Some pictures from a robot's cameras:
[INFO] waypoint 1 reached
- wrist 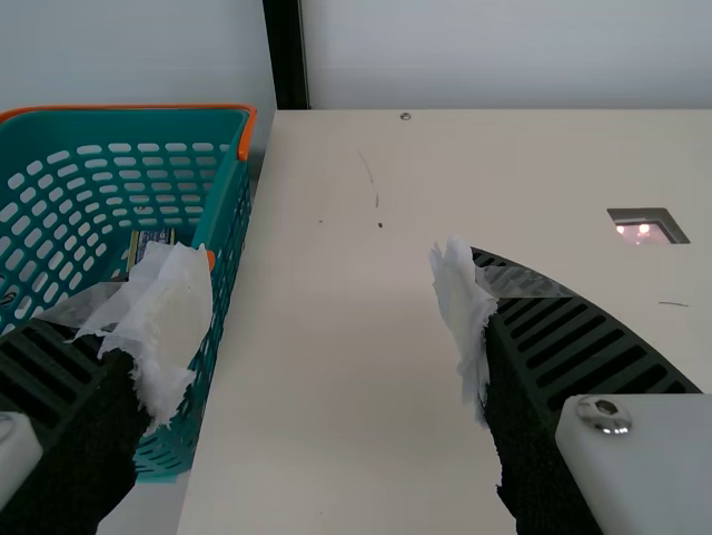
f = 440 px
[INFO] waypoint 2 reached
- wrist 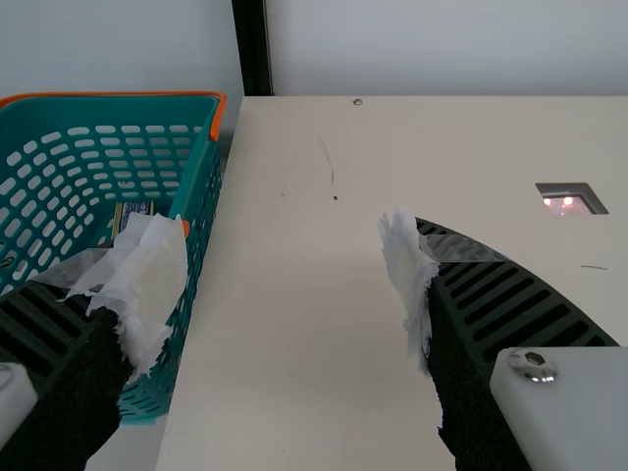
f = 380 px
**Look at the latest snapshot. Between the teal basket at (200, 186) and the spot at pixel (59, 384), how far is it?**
Approximately 29.9 centimeters.

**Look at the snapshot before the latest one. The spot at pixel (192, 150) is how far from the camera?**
Approximately 50.7 centimeters.

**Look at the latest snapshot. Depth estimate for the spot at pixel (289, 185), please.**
Approximately 42.7 centimeters.

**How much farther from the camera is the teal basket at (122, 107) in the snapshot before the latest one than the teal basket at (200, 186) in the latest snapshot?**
11.9 centimeters.

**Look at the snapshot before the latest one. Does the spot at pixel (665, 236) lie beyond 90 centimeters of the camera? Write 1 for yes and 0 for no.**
0

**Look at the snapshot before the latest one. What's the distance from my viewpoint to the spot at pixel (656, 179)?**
Approximately 46.0 centimeters.

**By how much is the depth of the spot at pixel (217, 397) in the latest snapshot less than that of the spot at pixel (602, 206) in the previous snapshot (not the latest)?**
15.2 centimeters.

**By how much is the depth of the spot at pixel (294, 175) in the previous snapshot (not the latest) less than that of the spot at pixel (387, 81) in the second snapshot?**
12.2 centimeters.

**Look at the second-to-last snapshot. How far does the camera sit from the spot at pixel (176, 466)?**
Approximately 29.8 centimeters.

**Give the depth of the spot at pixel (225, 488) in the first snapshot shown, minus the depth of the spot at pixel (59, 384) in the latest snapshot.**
19.5 centimeters.

